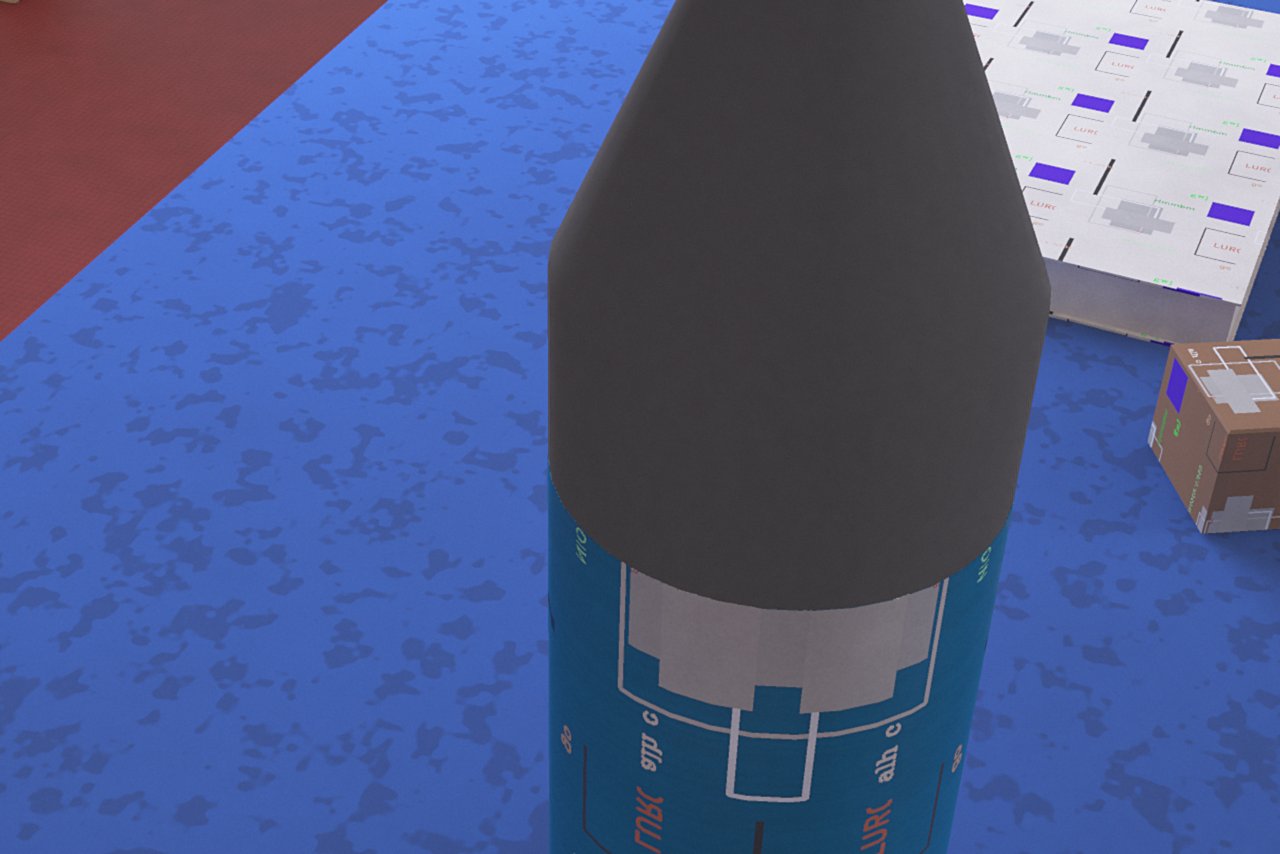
<question>Need depth of point (x=1142, y=351) from the camera. No need to be exact. Don't use digits.</question>
<answer>sixty centimetres</answer>
<question>What's the distance to point (x=543, y=453) from the camera position? No need to be exact. Don't use digits.</question>
<answer>fifty-four centimetres</answer>
<question>Relative to the camera, is point (x=749, y=635) nearer than point (x=962, y=781)?</question>
<answer>yes</answer>
<question>Which is at a greater distance from the camera, point (x=915, y=275) or point (x=980, y=595)?</question>
<answer>point (x=980, y=595)</answer>
